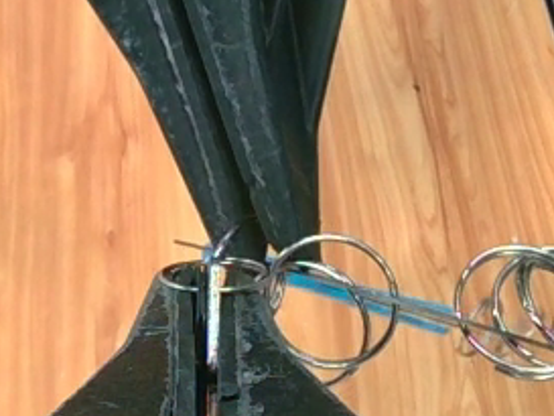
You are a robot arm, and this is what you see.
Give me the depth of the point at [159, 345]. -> The depth of the point at [159, 345] is 11.3 cm.
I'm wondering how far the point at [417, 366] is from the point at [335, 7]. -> The vector from the point at [335, 7] to the point at [417, 366] has a length of 24.7 cm.
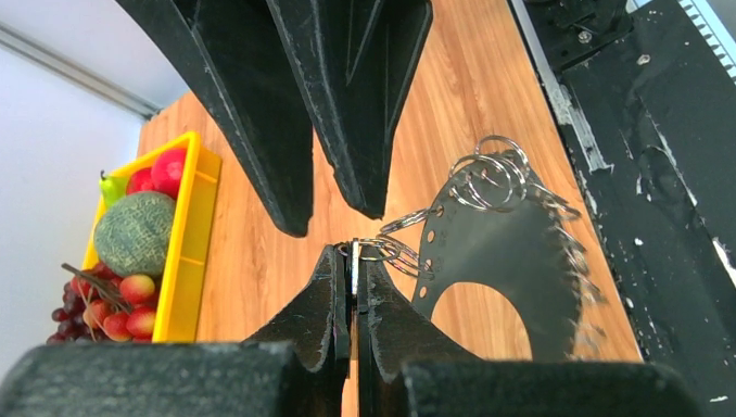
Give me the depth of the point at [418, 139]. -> The depth of the point at [418, 139] is 48.9 cm.
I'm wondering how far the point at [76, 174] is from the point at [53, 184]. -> The vector from the point at [53, 184] to the point at [76, 174] has a length of 4.4 cm.
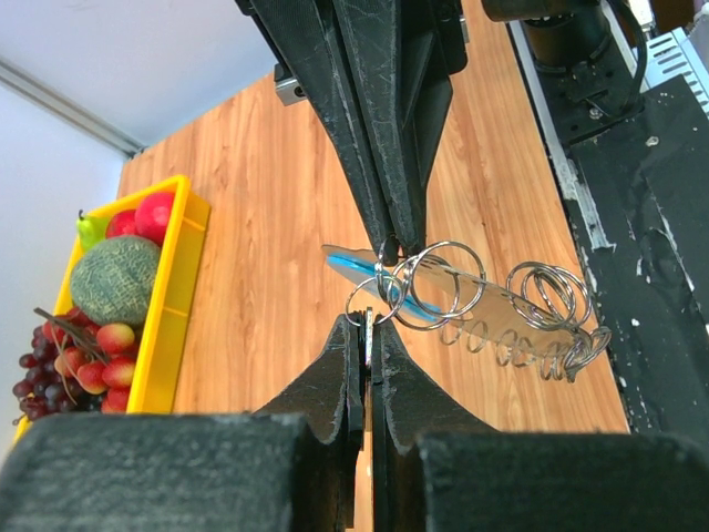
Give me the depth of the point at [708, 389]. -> The depth of the point at [708, 389] is 29.8 cm.
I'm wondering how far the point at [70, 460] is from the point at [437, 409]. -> The vector from the point at [437, 409] to the point at [70, 460] has a length of 6.2 cm.
